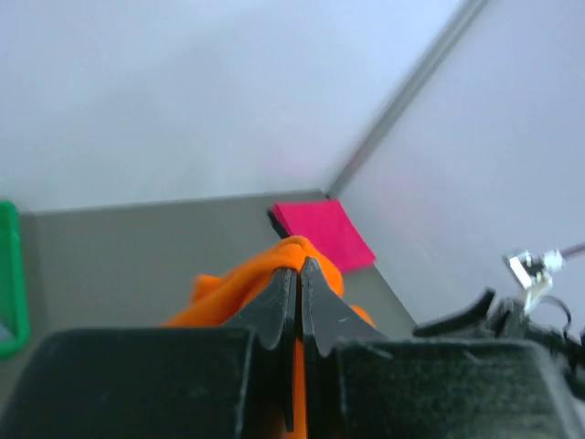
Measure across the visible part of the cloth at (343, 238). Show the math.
True size ≈ 25.6 cm
Opposite edges: (293, 203), (374, 260)
Apparent size = √((374 − 293)² + (260 − 203)²) = 99 px
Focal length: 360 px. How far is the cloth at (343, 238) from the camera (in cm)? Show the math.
Distance = focal length × true size / apparent size = 360 × 25.6 / 99 = 93.1 cm
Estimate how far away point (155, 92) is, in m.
0.56
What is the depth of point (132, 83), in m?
0.53
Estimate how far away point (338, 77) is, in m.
0.75
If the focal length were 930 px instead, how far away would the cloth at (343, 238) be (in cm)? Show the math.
Distance = focal length × true size / apparent size = 930 × 25.6 / 99 = 240.5 cm
